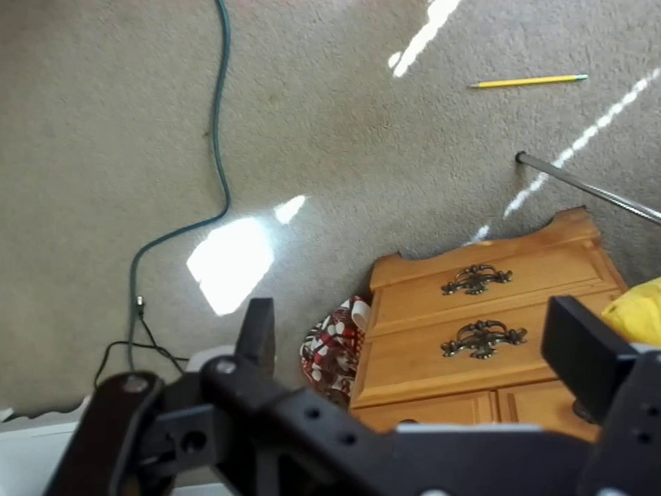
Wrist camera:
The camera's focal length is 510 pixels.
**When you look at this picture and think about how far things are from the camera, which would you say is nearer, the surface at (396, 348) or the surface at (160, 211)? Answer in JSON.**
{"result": "surface at (396, 348)"}

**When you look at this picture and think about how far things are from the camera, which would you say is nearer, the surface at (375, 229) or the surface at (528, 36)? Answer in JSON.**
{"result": "surface at (528, 36)"}

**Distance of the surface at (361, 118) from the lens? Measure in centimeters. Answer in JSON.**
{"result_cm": 83.3}

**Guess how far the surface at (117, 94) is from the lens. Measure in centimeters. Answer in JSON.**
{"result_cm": 92.2}

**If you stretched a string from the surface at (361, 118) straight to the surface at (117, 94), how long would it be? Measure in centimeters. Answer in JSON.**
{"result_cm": 45.8}

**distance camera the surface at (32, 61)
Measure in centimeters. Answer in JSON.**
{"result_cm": 93.6}

